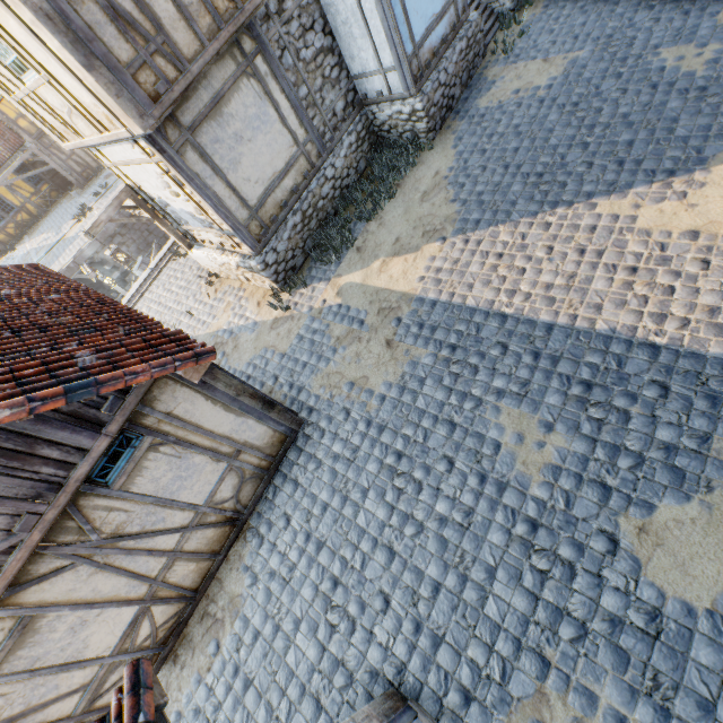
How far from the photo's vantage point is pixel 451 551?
4.71m

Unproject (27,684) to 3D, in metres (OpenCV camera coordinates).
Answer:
(-3.92, 3.79, 4.25)

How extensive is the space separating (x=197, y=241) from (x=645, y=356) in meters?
9.83

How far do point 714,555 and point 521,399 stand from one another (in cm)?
246

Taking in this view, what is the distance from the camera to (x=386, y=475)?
5.56m

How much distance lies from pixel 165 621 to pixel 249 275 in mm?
7003

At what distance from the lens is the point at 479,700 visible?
12.9 ft

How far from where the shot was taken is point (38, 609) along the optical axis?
4086mm

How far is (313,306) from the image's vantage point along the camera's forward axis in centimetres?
809

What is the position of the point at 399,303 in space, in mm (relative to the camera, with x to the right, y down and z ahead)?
(738, -1134, 7047)

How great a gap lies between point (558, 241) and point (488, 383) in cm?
283

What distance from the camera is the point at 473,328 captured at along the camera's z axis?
6082 mm

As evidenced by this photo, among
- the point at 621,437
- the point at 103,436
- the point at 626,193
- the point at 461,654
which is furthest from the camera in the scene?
the point at 626,193

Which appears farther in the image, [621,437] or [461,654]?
[621,437]

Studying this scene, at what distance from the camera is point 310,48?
775 cm

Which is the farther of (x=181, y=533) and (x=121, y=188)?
(x=121, y=188)

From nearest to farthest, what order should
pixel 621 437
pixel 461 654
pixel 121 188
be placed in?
pixel 461 654
pixel 621 437
pixel 121 188

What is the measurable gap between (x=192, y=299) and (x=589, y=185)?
9938 mm

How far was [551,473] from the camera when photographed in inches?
182

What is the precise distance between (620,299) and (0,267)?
11.9m

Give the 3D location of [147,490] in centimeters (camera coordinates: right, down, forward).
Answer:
(-280, 169, 473)

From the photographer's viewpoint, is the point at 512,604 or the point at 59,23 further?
the point at 59,23

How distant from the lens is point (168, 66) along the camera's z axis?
545 centimetres
